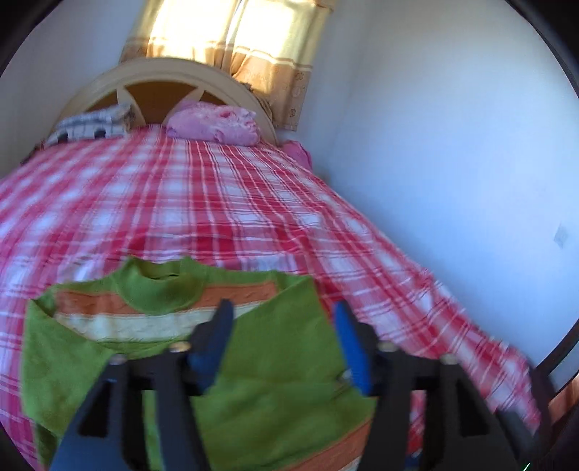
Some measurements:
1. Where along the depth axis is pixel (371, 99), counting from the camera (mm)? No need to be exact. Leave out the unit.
1449
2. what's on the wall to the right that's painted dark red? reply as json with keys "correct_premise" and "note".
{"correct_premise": false, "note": "the wall on the right isn't dark red, it's a pale bluish white"}
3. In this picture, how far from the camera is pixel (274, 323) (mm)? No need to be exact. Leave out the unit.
276
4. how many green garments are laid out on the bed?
there's one green garment on the bed.
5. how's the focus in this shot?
pretty soft and blurry overall
